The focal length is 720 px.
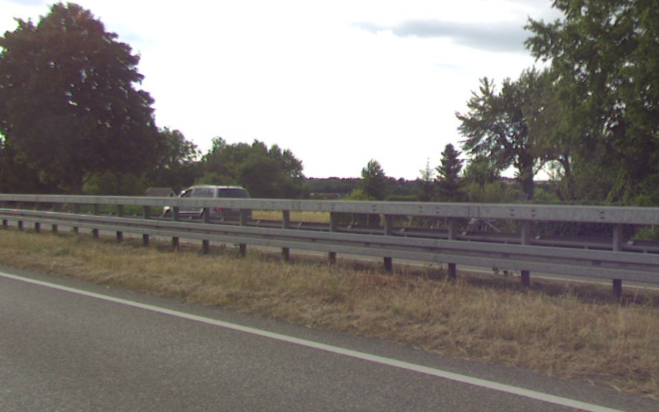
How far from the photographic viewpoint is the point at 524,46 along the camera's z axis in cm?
2213

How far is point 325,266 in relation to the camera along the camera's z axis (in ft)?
40.4

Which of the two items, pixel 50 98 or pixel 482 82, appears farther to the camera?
pixel 482 82

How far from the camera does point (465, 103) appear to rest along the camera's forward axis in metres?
72.5

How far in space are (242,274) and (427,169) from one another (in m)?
27.9

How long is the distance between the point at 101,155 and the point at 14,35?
11138 mm

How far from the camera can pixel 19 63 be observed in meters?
49.3

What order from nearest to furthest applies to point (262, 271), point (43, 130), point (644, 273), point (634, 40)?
point (644, 273), point (262, 271), point (634, 40), point (43, 130)

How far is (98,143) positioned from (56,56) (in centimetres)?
596

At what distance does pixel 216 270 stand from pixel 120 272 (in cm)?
176

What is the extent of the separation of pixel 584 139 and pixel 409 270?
11840 mm

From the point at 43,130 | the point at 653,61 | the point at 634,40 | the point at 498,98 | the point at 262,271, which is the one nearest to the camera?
the point at 262,271

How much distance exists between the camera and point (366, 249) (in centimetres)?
1101

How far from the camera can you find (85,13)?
52.5 meters

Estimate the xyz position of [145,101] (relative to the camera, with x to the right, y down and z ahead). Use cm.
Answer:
(-1294, -743, 5496)

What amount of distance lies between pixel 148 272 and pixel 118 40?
45626mm

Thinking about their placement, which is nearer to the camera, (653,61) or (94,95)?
(653,61)

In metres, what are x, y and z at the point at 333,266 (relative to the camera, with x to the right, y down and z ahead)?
(0.12, 0.97, 12.31)

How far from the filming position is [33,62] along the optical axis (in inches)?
1934

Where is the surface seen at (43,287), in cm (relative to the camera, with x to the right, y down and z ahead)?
(-394, 110, 1113)

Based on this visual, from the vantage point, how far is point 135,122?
5203 centimetres

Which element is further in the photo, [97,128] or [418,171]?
[97,128]

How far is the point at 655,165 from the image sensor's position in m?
19.9
